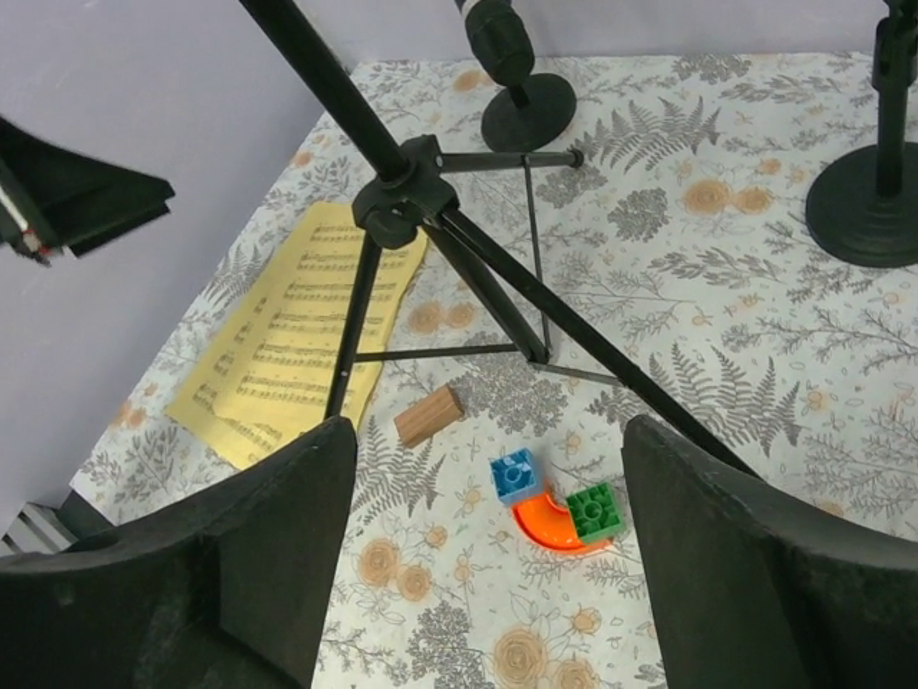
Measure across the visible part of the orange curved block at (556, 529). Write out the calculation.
Real size ≈ 6.2 cm
Edge pixels: (521, 503), (587, 553)
Apparent size = sqrt((587 - 521)^2 + (553 - 503)^2) = 83 px
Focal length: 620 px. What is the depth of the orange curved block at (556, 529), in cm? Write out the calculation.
Depth = focal length * real size / apparent size = 620 * 6.2 / 83 = 46.3 cm
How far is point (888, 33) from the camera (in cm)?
35.0
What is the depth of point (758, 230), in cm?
51.7
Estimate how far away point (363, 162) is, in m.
0.807
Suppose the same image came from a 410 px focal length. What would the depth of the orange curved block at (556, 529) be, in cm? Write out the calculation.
Depth = focal length * real size / apparent size = 410 * 6.2 / 83 = 30.6 cm
